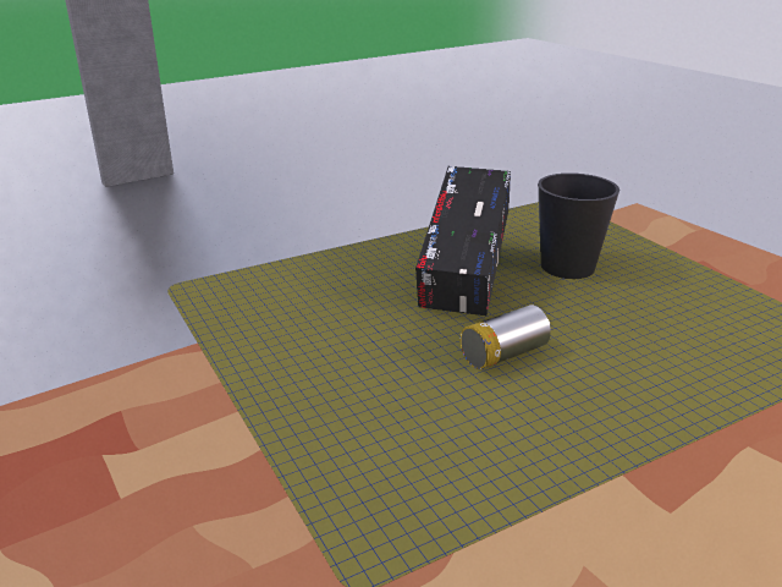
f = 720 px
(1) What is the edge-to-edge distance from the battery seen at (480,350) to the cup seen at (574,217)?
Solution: 10.9 centimeters
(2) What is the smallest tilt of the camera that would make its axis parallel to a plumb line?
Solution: 62°
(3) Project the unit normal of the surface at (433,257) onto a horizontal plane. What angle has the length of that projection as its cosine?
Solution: 72°
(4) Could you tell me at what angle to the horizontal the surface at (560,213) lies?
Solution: 82°
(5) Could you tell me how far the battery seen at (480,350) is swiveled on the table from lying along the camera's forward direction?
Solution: 58°
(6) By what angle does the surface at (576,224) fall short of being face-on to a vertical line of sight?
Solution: 82°
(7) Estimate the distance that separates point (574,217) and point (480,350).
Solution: 17.6 centimeters
